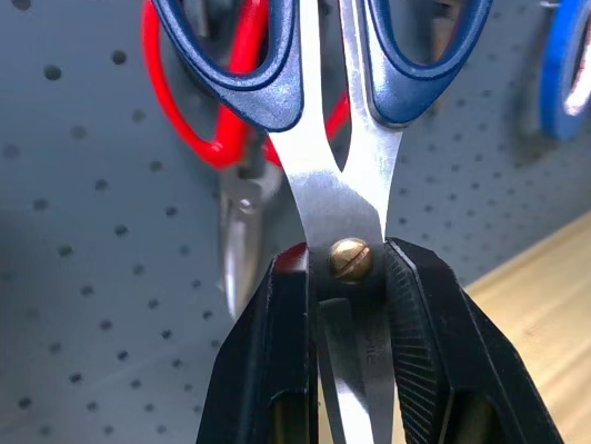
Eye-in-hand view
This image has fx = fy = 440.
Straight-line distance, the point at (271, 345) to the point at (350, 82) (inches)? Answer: 2.1 in
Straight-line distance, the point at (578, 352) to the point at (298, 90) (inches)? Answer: 13.6 in
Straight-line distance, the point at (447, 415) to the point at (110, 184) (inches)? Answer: 6.9 in
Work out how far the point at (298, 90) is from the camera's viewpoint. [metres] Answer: 0.085 m
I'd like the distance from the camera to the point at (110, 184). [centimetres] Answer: 19.5 cm
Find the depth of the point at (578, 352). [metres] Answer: 0.323 m
